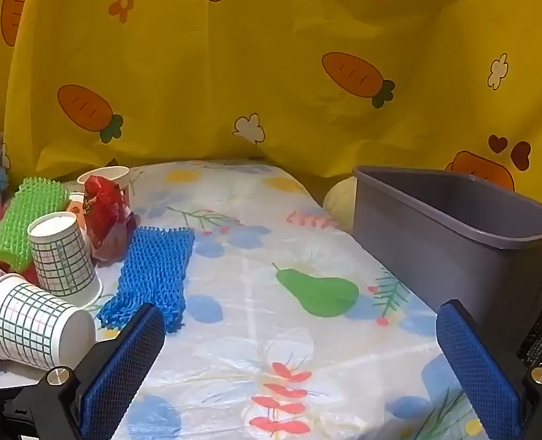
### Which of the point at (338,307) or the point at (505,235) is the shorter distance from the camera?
Depth-wise, of the point at (338,307) and the point at (505,235), the nearer is the point at (338,307).

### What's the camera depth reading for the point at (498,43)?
The point at (498,43) is at a depth of 41.8 cm.

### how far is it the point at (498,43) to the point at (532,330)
The real-world distance between the point at (498,43) and the point at (532,330) is approximately 48.1 cm.

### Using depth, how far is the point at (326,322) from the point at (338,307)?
A straight line from the point at (326,322) to the point at (338,307) would be 2.3 cm long.

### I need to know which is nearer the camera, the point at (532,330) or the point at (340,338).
Of the point at (532,330) and the point at (340,338), nearest the camera position is the point at (340,338).

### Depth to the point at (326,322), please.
The point at (326,322) sits 25.4 cm from the camera.

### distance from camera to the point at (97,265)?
The depth of the point at (97,265) is 32.9 cm.

